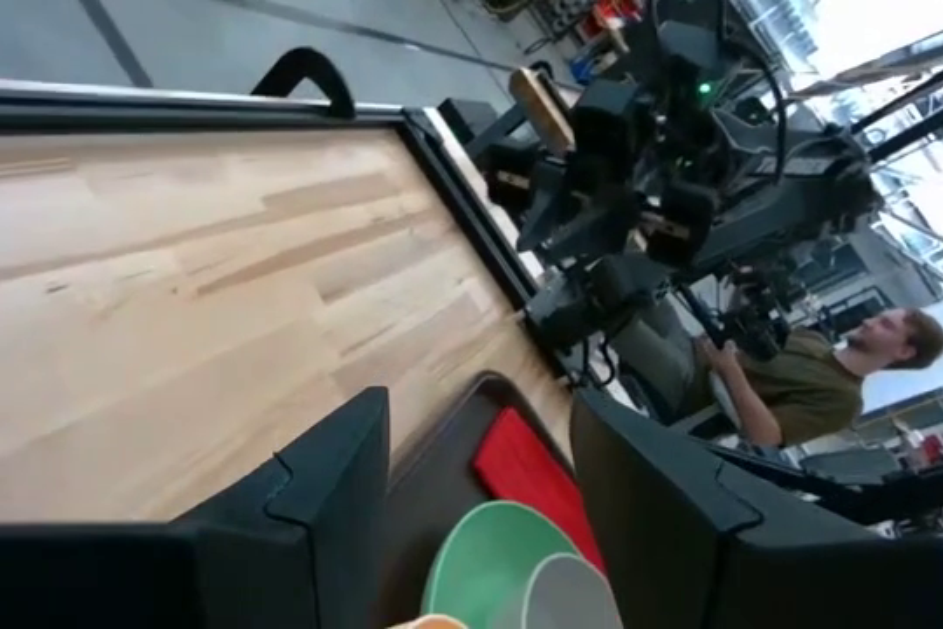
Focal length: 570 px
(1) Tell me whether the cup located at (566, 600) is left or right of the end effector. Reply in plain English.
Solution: Confirmed: right.
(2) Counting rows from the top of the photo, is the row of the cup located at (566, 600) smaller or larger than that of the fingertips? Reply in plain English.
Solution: The row number is larger for the cup located at (566, 600).
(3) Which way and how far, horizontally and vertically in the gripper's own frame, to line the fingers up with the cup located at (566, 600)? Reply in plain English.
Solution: It's 9.4 cm to the right and 31.2 cm down.
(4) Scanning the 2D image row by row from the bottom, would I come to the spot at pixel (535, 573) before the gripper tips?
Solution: Yes.
